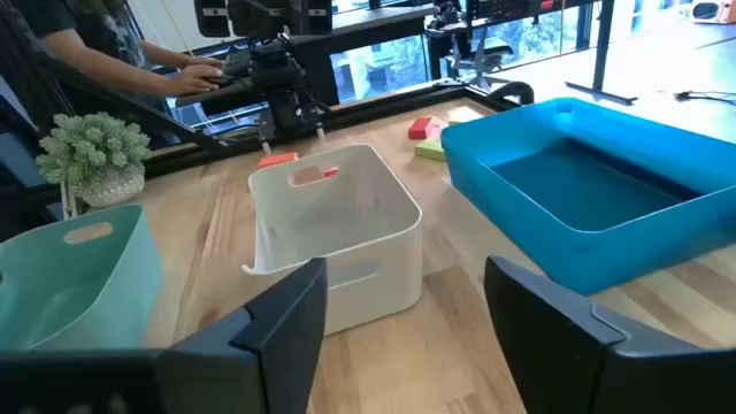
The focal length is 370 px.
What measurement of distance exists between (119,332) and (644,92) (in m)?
3.526

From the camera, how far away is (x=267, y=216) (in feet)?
1.354

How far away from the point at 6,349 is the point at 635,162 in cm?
64.7

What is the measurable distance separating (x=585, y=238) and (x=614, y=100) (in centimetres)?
321.3

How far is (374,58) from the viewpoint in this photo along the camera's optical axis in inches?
119.80

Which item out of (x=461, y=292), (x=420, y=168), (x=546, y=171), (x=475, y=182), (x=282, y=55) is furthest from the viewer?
(x=282, y=55)

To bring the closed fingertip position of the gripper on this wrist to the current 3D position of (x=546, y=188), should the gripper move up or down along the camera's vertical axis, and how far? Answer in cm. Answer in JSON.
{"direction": "up", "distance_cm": 4.3}

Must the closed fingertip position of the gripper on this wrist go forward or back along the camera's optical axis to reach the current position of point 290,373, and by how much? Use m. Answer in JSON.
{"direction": "back", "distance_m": 0.035}

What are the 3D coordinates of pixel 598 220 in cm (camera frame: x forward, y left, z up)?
(36.7, -22.3, -1.1)

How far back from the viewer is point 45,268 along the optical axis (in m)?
0.388

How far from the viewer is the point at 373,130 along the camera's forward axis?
69.7 centimetres

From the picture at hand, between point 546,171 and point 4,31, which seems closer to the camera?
point 546,171

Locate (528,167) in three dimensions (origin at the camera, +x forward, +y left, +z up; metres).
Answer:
(0.480, -0.200, 0.053)

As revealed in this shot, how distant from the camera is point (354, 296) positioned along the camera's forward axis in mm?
285

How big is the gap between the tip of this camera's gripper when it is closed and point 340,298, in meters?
0.184

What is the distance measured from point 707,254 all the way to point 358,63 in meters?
3.022

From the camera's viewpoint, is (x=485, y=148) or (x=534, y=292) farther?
(x=485, y=148)

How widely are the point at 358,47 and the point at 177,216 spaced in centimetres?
81.9

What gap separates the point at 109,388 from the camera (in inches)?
1.45

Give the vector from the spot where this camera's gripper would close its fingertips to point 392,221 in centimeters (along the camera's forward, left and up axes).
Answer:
(28.8, -1.0, 0.5)

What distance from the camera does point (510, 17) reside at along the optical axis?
231.7cm

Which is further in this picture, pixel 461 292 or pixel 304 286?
pixel 461 292

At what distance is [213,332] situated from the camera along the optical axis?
0.210ft

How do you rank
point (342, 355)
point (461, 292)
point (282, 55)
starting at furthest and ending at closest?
point (282, 55), point (461, 292), point (342, 355)

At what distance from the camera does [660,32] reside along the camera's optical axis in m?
3.527

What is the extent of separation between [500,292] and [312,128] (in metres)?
0.663

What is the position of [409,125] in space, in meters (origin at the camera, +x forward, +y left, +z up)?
(0.688, -0.067, 0.153)
